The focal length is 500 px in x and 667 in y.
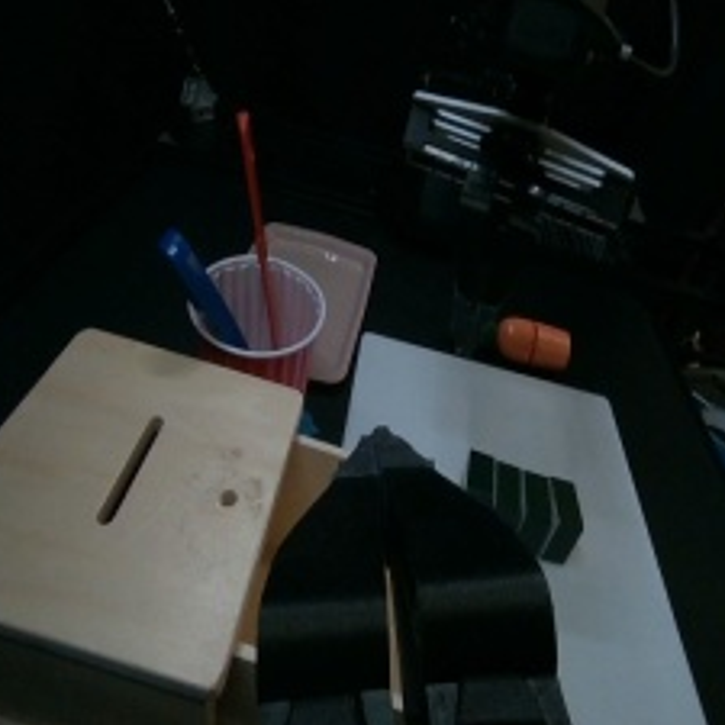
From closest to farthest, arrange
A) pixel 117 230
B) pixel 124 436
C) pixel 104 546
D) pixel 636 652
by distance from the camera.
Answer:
1. pixel 104 546
2. pixel 124 436
3. pixel 636 652
4. pixel 117 230

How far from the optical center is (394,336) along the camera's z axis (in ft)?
1.72

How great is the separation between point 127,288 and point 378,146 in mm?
483

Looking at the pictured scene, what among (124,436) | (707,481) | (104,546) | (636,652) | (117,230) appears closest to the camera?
(104,546)

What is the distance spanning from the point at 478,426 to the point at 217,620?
11.98 inches

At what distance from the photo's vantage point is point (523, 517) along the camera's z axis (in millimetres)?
345

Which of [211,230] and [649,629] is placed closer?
[649,629]

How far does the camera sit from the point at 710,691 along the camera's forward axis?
1.061 ft

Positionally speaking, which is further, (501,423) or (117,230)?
(117,230)

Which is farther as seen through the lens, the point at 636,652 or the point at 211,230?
the point at 211,230

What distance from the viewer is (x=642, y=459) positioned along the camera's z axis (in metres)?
0.46

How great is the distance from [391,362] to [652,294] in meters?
0.43

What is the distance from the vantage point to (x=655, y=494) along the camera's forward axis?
1.424ft

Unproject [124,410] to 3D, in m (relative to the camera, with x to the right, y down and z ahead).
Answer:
(-0.125, 0.019, 0.260)

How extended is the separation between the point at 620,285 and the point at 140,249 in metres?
0.62

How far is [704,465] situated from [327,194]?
0.52 metres

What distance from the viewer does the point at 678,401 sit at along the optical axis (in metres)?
0.53

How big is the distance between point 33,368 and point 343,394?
0.26m

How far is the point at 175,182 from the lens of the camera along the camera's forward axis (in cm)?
67.2

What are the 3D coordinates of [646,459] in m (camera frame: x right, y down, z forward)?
(0.268, 0.069, 0.463)

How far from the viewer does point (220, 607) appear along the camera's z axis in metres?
0.20

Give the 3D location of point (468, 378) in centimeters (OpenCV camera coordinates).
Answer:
(10.6, 1.2, 49.4)

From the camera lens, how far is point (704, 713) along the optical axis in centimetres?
31.2
